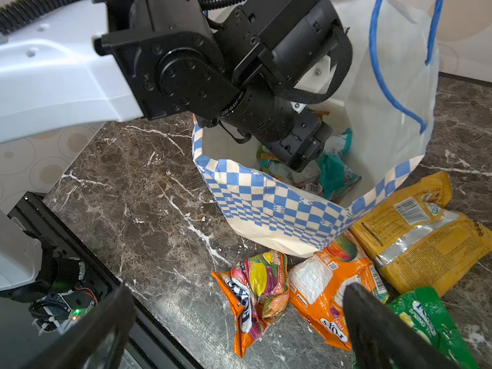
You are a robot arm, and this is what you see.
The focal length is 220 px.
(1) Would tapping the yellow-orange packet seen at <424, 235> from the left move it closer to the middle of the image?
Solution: No
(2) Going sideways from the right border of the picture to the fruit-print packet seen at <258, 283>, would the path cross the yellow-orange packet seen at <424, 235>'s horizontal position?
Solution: Yes
